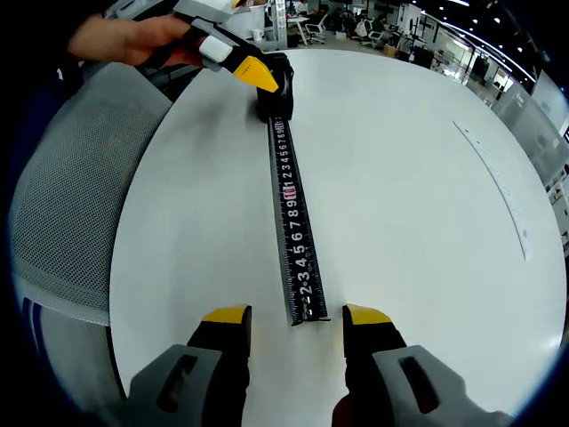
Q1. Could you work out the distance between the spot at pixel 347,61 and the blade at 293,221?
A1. 49.3 centimetres

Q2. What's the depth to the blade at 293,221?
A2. 14.4 centimetres

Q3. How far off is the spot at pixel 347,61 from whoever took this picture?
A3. 35.8 centimetres

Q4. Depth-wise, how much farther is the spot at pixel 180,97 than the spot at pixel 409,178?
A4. 13.7 centimetres

